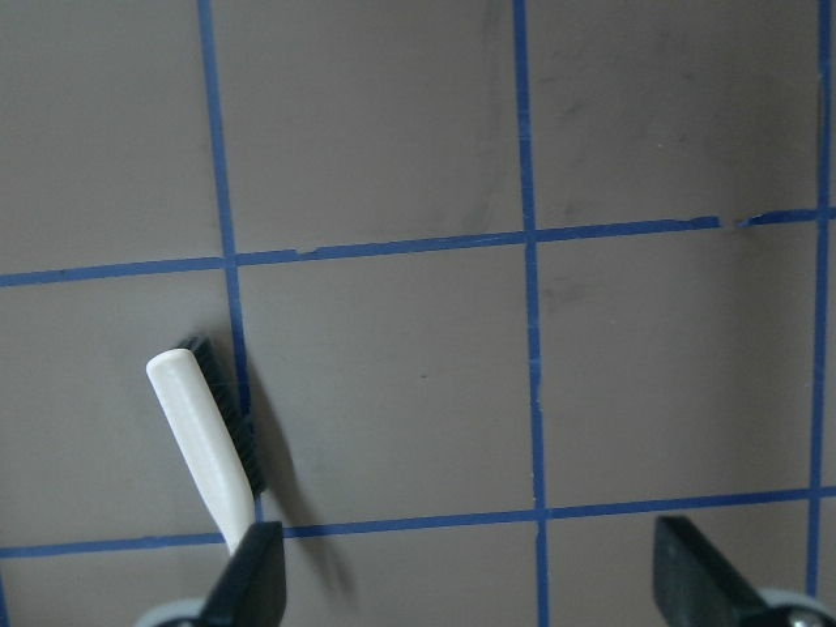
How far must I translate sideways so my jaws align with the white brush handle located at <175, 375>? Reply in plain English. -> Compared with the fingertips, the white brush handle located at <175, 375> sits off to the side by 19.5 centimeters left.
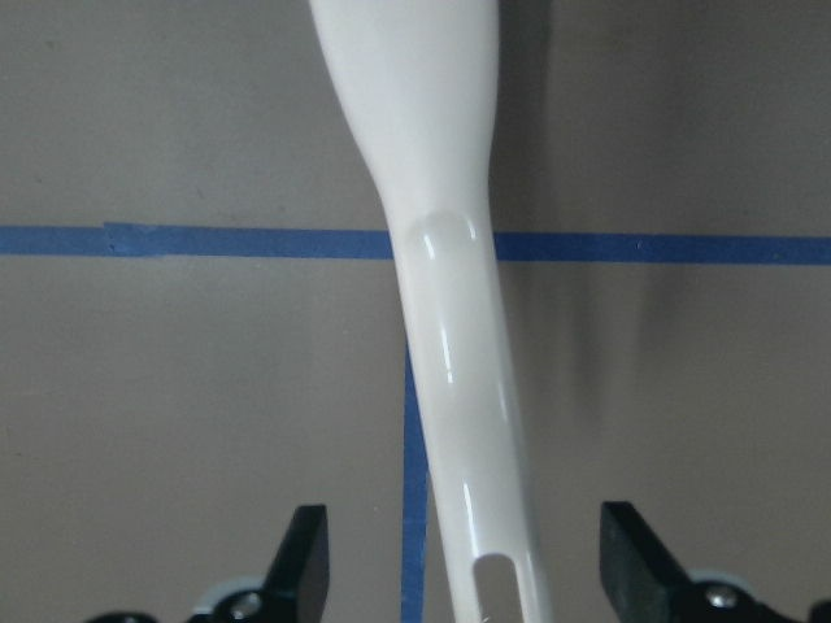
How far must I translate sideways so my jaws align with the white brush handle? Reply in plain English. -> Compared with the fingertips, the white brush handle sits off to the side by 1.3 centimeters left.
